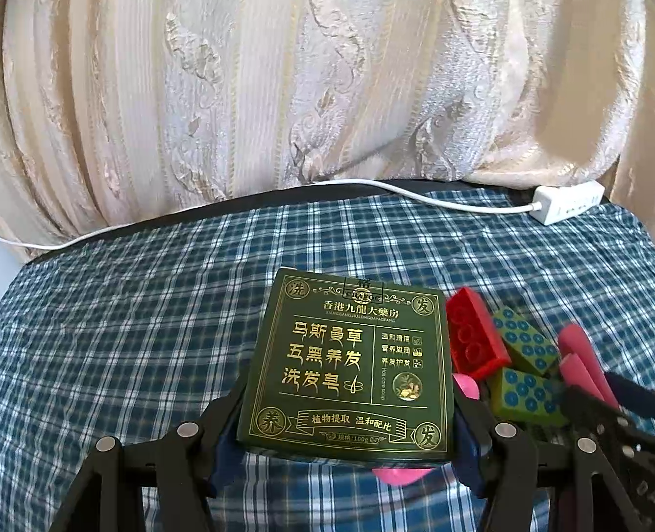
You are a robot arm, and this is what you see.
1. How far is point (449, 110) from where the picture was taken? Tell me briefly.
From where the picture was taken, point (449, 110) is about 0.280 m away.
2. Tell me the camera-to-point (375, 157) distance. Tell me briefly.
Point (375, 157) lies at roughly 0.370 m from the camera.
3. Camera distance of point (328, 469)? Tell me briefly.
Along the camera's viewing axis, point (328, 469) is 0.143 m out.
